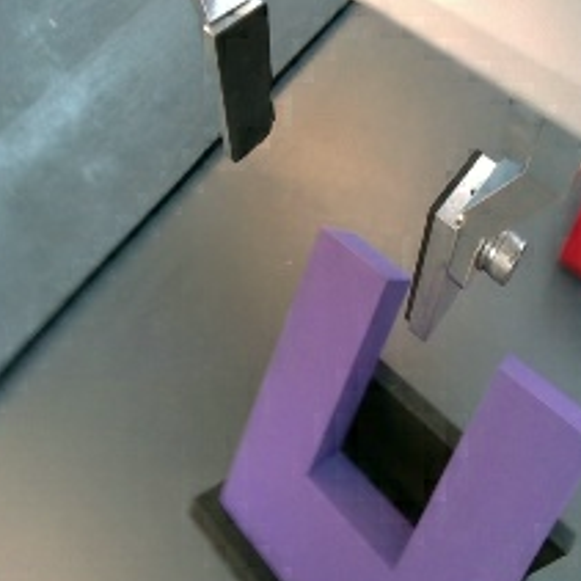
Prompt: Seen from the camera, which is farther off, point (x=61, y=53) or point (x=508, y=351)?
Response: Point (x=61, y=53) is further.

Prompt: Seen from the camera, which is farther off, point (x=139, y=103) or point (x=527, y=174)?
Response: Point (x=139, y=103) is further.

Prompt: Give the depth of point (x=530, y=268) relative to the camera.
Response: Approximately 24.4 centimeters.

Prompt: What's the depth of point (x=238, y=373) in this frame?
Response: 24.4 centimeters or so.

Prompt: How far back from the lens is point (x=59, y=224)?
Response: The depth is 27.3 centimeters.

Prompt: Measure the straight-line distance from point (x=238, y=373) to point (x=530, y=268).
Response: 17.5 centimeters

